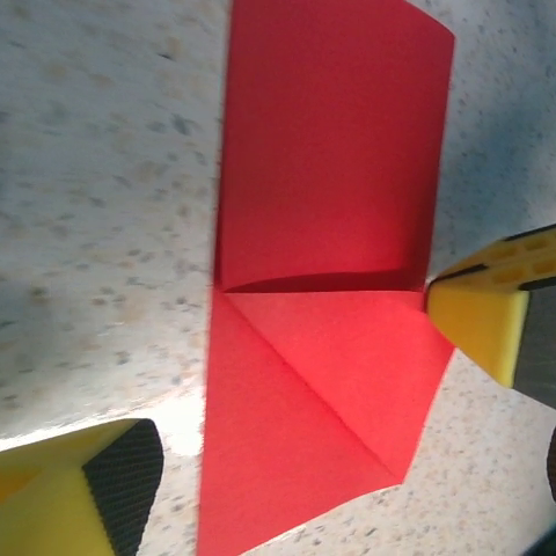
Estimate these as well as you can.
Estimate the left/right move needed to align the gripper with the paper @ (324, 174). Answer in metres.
0.010 to the left
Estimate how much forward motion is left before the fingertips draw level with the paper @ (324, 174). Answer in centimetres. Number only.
7.8
